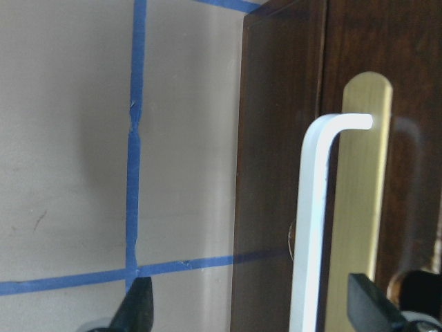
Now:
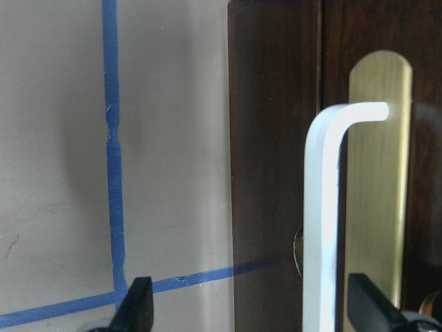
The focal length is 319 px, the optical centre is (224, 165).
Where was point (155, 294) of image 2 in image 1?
[161, 274]
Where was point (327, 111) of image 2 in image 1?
[322, 118]
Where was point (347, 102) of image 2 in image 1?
[340, 112]
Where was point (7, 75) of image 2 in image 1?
[48, 69]
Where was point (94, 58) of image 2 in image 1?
[123, 58]
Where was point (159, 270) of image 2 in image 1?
[167, 253]
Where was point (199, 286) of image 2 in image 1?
[201, 270]
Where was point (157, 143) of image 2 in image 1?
[172, 138]
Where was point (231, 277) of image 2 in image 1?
[231, 265]
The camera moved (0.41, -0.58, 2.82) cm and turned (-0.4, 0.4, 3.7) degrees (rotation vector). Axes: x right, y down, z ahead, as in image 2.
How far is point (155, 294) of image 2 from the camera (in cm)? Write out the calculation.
Match in image 1: (161, 274)
Lens distortion: small
Corrected for the turn = (161, 274) rotated by (0.4, -0.4, -3.7) degrees = (166, 276)
Parallax in y = 276 − 294 = -18 px
Pixels from centre = 276 − 165 = 111 px
Depth = (focal length × move down − pixels from centre × move ahead) / parallax = (319 × (-0.58) − 111 × 2.82) / (-18) = (-185.02 − 313.02) / (-18) = -498.04 / (-18) = 27.7 cm
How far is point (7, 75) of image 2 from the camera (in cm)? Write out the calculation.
Match in image 1: (48, 69)
Lens distortion: small
Corrected for the turn = (48, 69) rotated by (0.4, -0.4, -3.7) degrees = (39, 78)
Parallax in x = 39 − 7 = 32 px
Pixels from centre = 39 − 224 = -185 px
Depth = (focal length × move right − pixels from centre × move ahead) / parallax = (319 × 0.41 − (-185) × 2.82) / 32 = (130.79 − (-521.7)) / 32 = 652.49 / 32 = 20.4 cm
